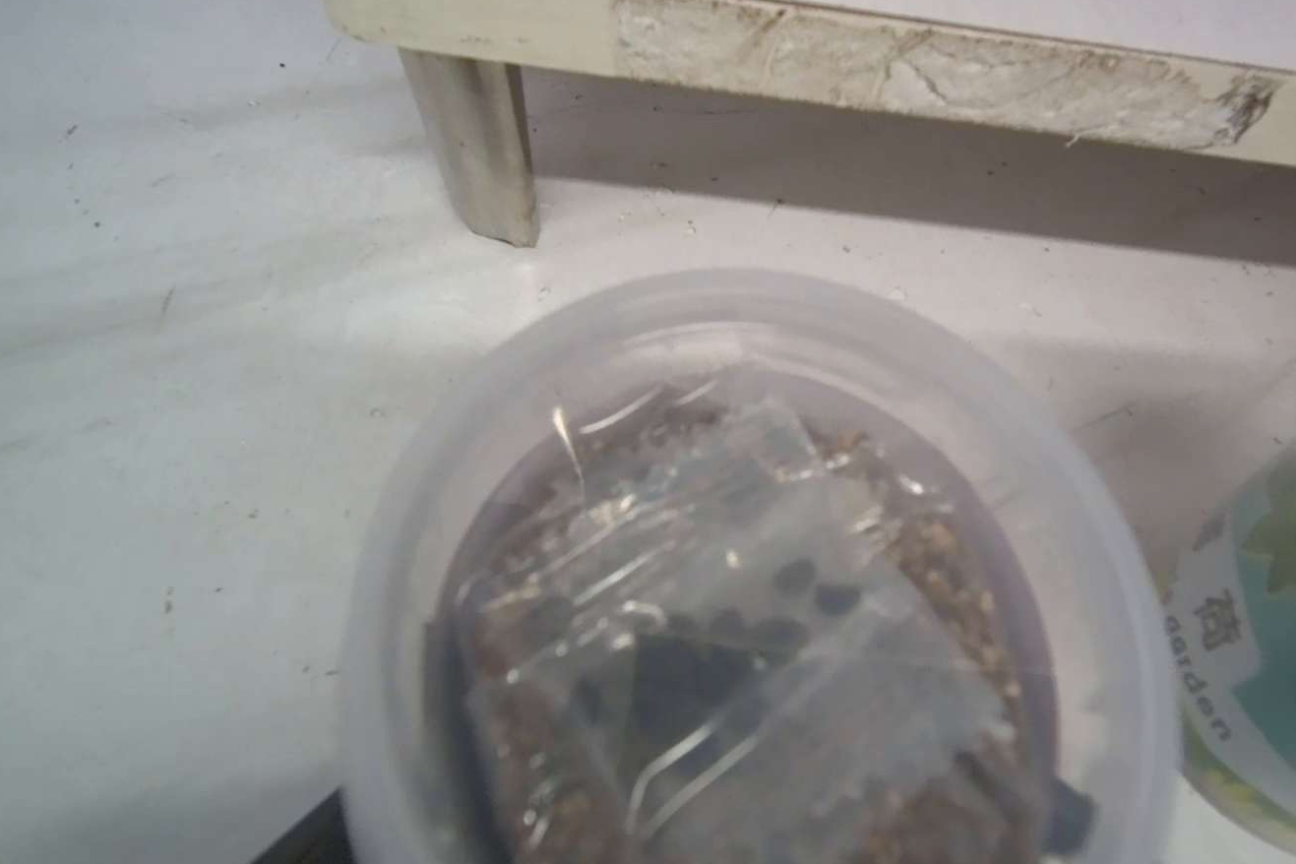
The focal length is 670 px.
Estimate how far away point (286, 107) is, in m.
0.19
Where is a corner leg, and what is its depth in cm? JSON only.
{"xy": [467, 93], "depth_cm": 13.3}
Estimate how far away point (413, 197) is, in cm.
17.2
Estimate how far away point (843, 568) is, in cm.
6.3
